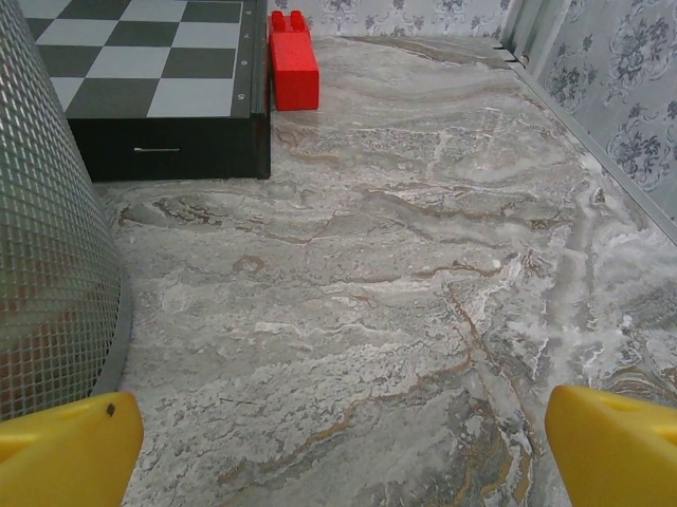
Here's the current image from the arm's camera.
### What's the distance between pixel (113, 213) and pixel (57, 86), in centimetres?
7.6 centimetres.

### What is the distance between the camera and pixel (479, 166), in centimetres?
26.3 centimetres.

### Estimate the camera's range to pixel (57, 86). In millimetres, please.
217 millimetres.

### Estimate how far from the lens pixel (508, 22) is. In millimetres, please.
437 millimetres.

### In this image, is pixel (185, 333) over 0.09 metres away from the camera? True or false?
True.

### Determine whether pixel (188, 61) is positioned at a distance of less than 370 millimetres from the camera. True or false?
True.

